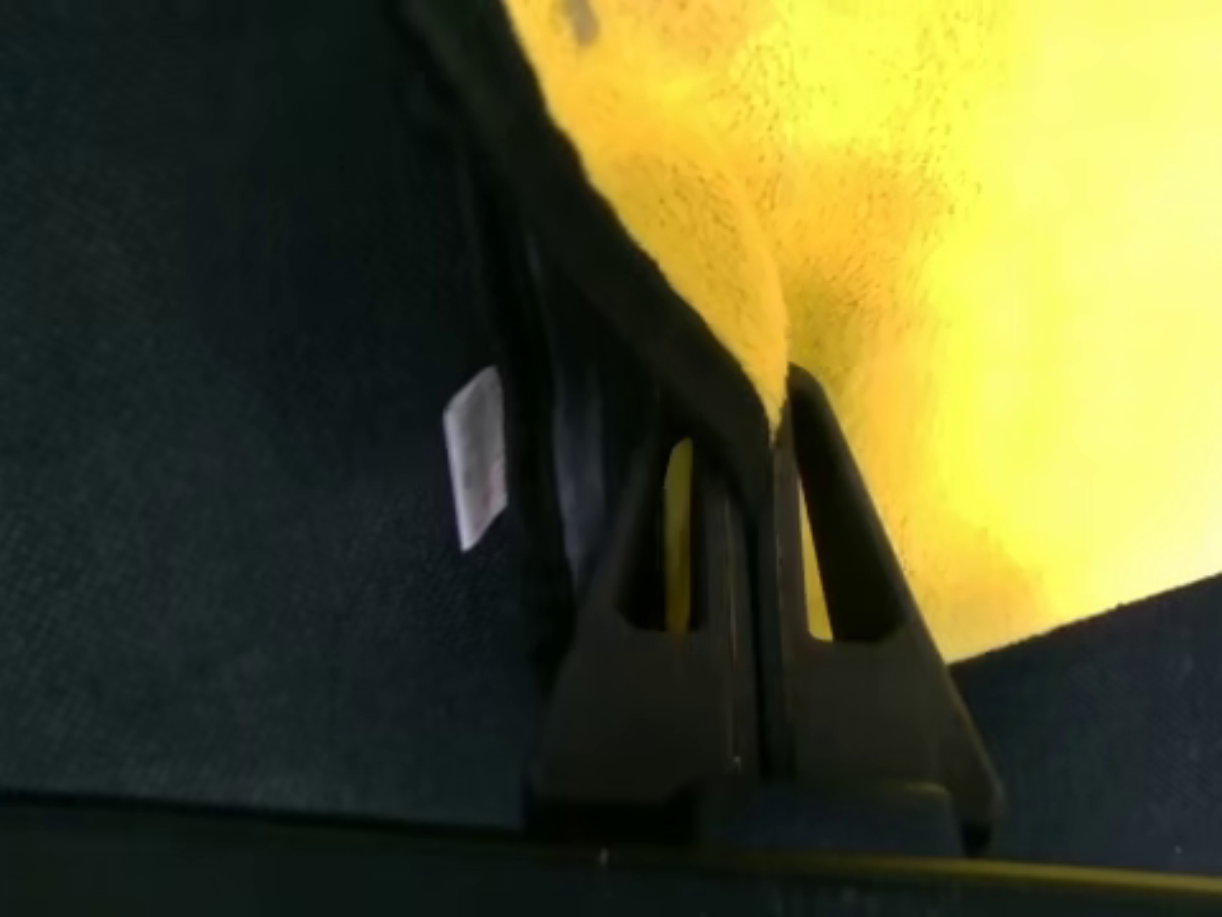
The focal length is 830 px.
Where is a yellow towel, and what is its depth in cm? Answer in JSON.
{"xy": [1085, 217], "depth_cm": 15.1}
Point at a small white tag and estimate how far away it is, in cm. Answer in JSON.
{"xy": [474, 434], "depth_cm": 13.6}
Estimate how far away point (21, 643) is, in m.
0.124
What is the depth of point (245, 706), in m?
0.134
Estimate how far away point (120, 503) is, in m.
0.125
